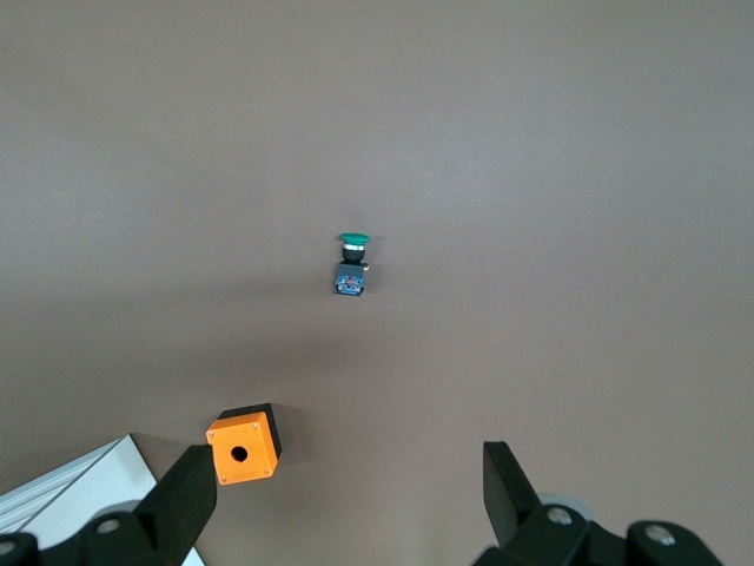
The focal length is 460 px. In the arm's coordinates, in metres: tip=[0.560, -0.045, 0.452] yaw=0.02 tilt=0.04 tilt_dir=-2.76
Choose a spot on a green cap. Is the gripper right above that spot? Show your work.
Green cap: pixel (351, 238)
Spot straight below the gripper: (380, 285)
Error right in the image ≈ -0.037 m
Error up in the image ≈ 0.064 m
Image right, in the arm's axes = (cos(yaw), sin(yaw)) = (cos(0.02), sin(0.02)) = (1.000, 0.020)
Image up, in the arm's axes = (-sin(yaw), cos(yaw)) = (-0.020, 1.000)
Move = error right × image right + error up × image up = -0.037 × (1.000, 0.020) + 0.064 × (-0.020, 1.000) = (-0.038, 0.063) m
Goal = tip + move = (0.560, -0.045) + (-0.038, 0.063) = (0.522, 0.018) m
Distance to move = √((-0.038)² + 0.063²) = 0.074 m
Lined up (within 0.02 m)? 0.074 ≥ 0.02, so no
